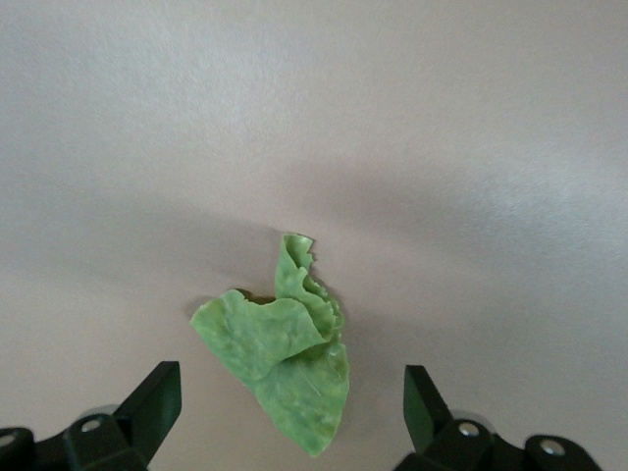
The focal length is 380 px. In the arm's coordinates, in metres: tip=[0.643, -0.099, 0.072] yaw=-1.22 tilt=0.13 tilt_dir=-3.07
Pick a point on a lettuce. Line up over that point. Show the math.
Lettuce: pixel (286, 347)
Going straight down, the gripper lands at: (303, 323)
Offset right in the picture ≈ -0.012 m
Offset up in the picture ≈ -0.017 m
Picture right, in the arm's axes = (cos(yaw), sin(yaw)) = (cos(-1.22), sin(-1.22)) = (0.344, -0.939)
Picture up, in the arm's axes = (-sin(yaw), cos(yaw)) = (0.939, 0.344)
Move = offset right · picture right + offset up · picture up = -0.012 · (0.344, -0.939) + (-0.017) · (0.939, 0.344) = (-0.020, 0.005) m
Target = tip + move = (0.643, -0.099) + (-0.020, 0.005) = (0.623, -0.094) m
Distance to move = √((-0.020)² + 0.005²) = 0.021 m
Lined up before moving (within 0.02 m)? 0.021 ≥ 0.02, so no
